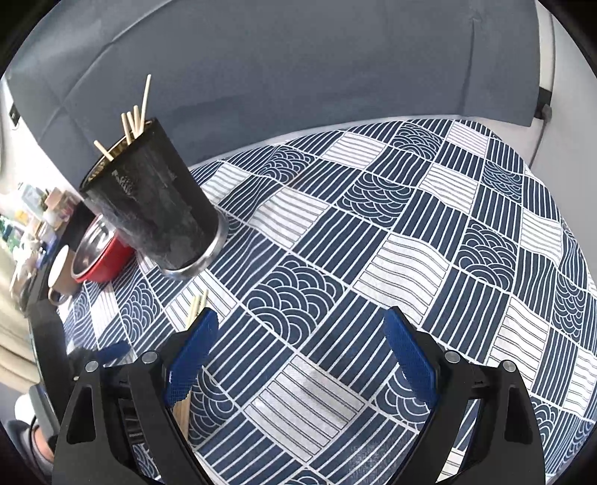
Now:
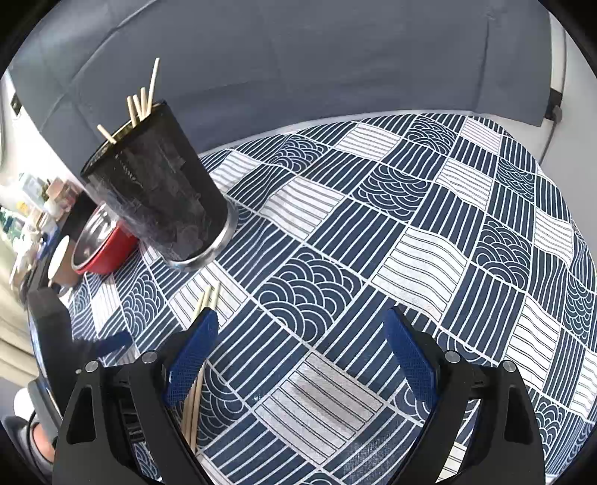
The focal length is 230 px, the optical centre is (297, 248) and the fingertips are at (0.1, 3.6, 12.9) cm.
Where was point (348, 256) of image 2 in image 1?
[331, 263]
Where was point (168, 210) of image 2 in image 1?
[162, 222]
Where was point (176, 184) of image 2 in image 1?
[168, 197]
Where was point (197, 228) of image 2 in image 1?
[189, 239]
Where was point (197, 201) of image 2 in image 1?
[189, 213]
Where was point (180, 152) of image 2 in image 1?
[171, 168]
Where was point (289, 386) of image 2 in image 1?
[276, 387]
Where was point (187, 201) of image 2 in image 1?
[179, 213]
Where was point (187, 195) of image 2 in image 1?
[179, 207]
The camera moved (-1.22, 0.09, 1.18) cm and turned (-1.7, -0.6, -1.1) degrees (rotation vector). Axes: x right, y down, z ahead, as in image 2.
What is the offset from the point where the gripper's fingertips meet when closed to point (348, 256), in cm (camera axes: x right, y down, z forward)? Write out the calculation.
Match in image 1: (331, 263)
Lens distortion: small
With the camera's turn undone = (331, 263) rotated by (1.7, 0.6, 1.1) degrees = (333, 257)
Disparity in x = 333 - 348 = -15 px
Pixels from centre = 333 - 297 = 36 px
Depth = (focal length · move right - pixels from centre · move ahead) / disparity = (230 · (-1.22) - 36 · 1.18) / (-15) = (-280.6 - 42.48) / (-15) = -323.08 / (-15) = 21.5 cm
Right of the camera = (x - centre x) · depth / focal length = (348 - 297) · 21.5 / 230 = 4.8 cm
Down from the camera = (y - centre y) · depth / focal length = (256 - 248) · 21.5 / 230 = 0.7 cm
Offset = (right, down, depth) - fingertips = (4.8, 0.7, 21.5) - (0.1, 3.6, 12.9) = (4.7, -2.9, 8.6) cm
Between the fingers? no
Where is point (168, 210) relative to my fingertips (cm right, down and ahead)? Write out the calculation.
Match in image 1: (162, 222)
Lens distortion: too large to triangulate
Depth by eye ≈ 18.3 cm
Right of the camera ≈ -11.8 cm
Down from the camera ≈ -3.5 cm
Offset = (right, down, depth) - fingertips = (-11.8, -3.5, 18.3) - (0.1, 3.6, 12.9) = (-11.9, -7.1, 5.4) cm
Between the fingers? no
